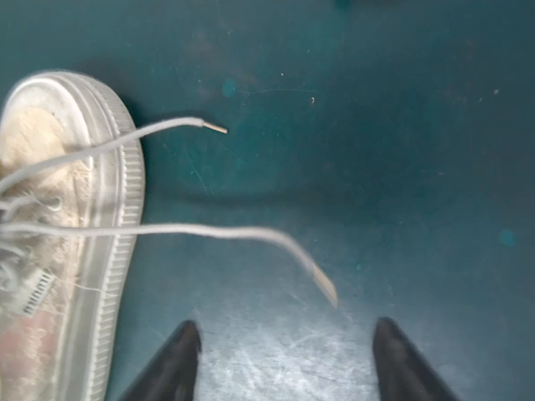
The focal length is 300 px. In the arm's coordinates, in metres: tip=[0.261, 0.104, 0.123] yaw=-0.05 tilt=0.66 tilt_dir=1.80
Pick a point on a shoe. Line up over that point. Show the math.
Shoe: pixel (25, 293)
Spot straight below the gripper: (319, 278)
Offset right in the picture ~ -0.177 m
Offset up in the picture ~ -0.006 m
Picture right, in the arm's axes = (cos(yaw), sin(yaw)) = (cos(-0.05), sin(-0.05)) = (0.999, -0.050)
Picture up, in the arm's axes = (-sin(yaw), cos(yaw)) = (0.050, 0.999)
Move = offset right * picture right + offset up * picture up = -0.177 * (0.999, -0.050) + (-0.006) * (0.050, 0.999) = (-0.177, 0.003) m
New position = tip + move = (0.261, 0.104) + (-0.177, 0.003) = (0.084, 0.107) m
Distance to move = sqrt((-0.177)**2 + 0.003**2) = 0.177 m
Lined up before moving (within 0.02 m)? 0.177 >= 0.02, so no
